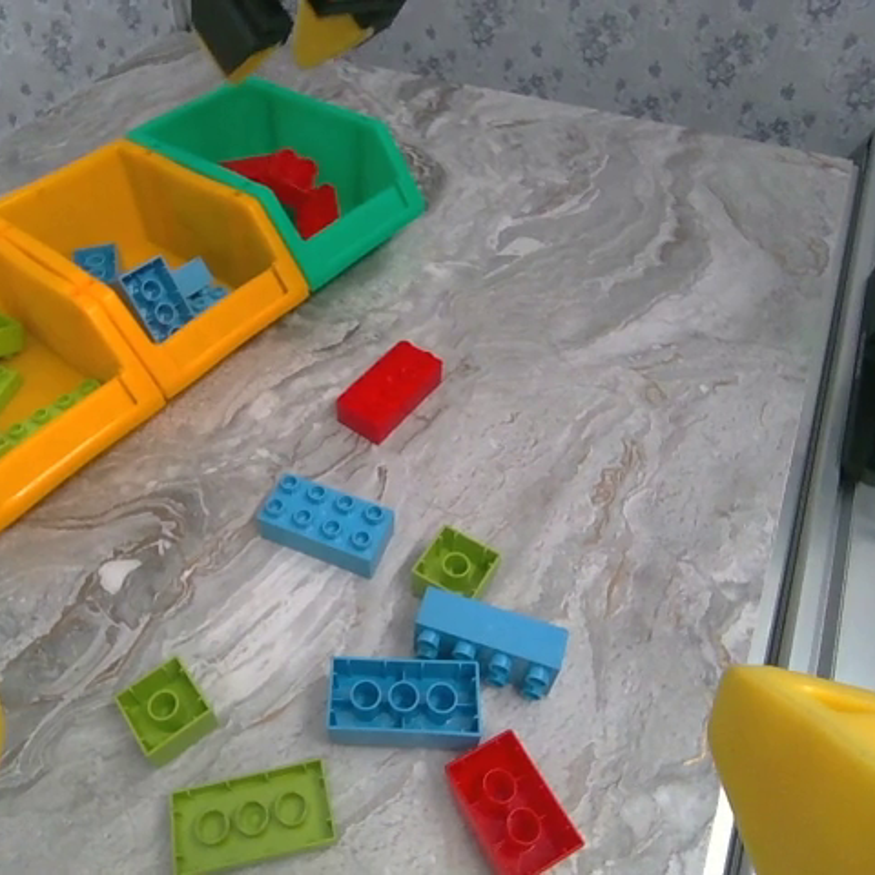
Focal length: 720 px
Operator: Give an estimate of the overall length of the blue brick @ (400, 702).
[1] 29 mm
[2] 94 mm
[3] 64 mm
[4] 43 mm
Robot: 3
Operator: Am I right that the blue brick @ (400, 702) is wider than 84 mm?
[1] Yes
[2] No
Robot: 2
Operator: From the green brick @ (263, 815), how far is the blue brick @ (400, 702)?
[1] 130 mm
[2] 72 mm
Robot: 2
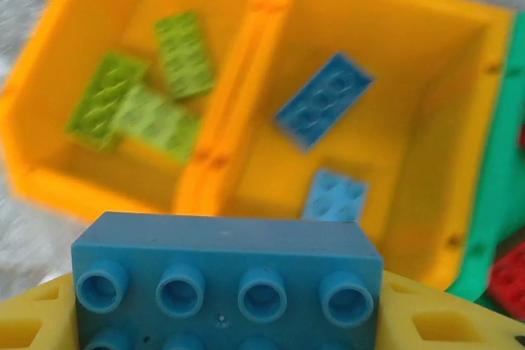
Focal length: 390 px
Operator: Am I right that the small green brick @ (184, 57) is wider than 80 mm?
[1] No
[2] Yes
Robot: 1
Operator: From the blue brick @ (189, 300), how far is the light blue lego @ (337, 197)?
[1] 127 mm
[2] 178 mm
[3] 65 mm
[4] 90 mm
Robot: 2
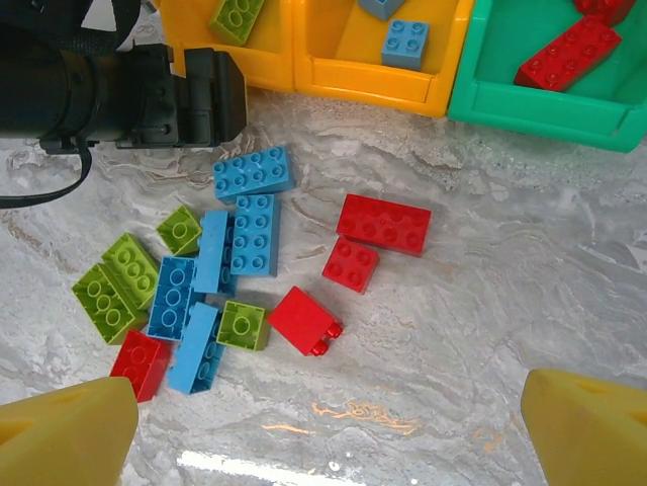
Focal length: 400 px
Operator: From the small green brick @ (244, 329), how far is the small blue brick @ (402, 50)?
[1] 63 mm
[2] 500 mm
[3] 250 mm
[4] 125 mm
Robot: 3
